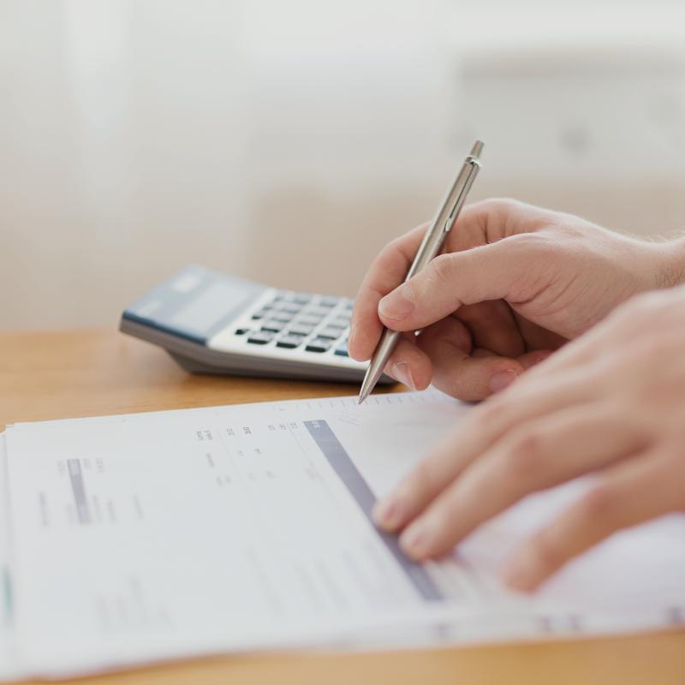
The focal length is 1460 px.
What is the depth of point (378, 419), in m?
0.628
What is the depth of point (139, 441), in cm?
59.8
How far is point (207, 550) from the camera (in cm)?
51.1
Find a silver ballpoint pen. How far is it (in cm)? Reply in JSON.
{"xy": [425, 256], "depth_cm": 67.0}
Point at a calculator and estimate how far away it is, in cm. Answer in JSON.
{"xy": [246, 327], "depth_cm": 71.8}
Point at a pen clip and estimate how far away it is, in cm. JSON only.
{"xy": [462, 193], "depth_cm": 66.7}
